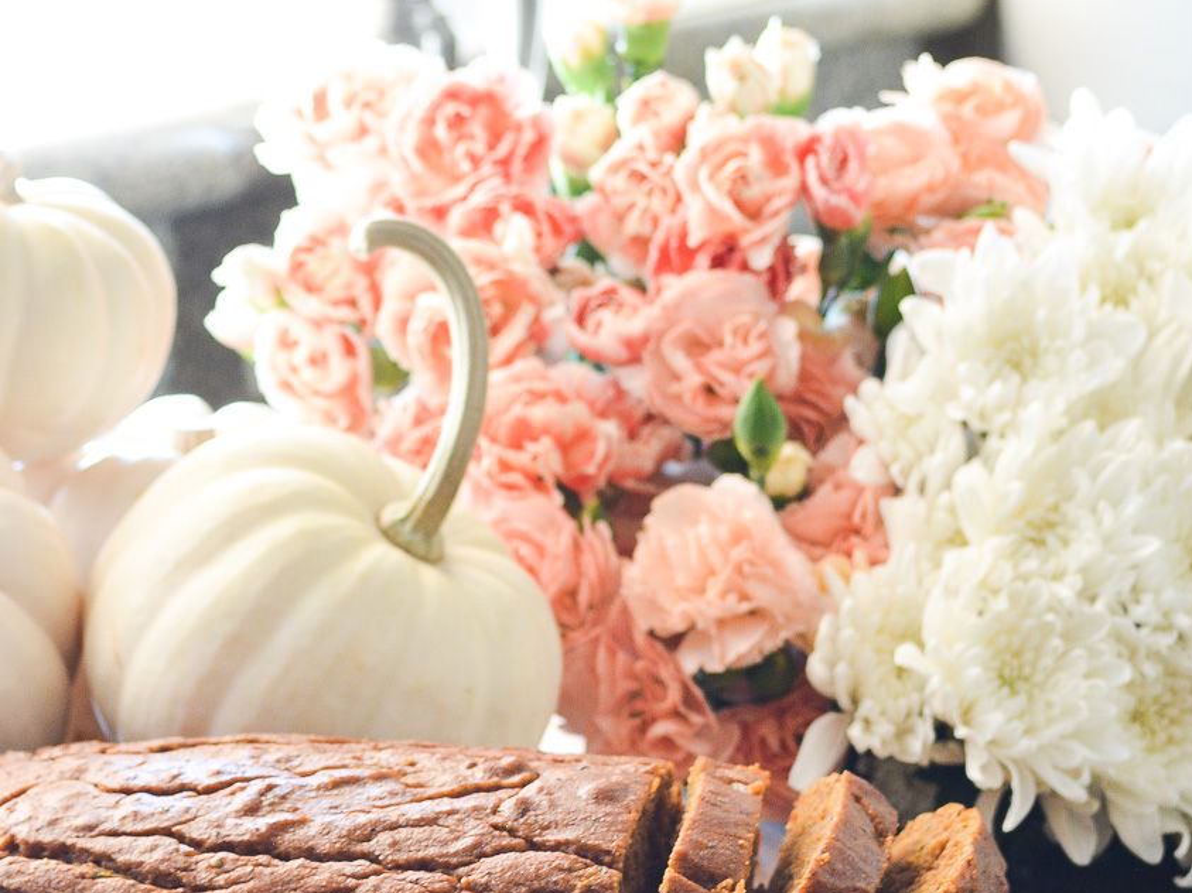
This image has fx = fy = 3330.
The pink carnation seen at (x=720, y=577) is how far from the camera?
867 millimeters.
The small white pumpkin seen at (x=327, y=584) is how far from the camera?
830 millimeters.
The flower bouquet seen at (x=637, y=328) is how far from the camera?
902 millimeters.
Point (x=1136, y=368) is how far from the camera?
849 millimeters.
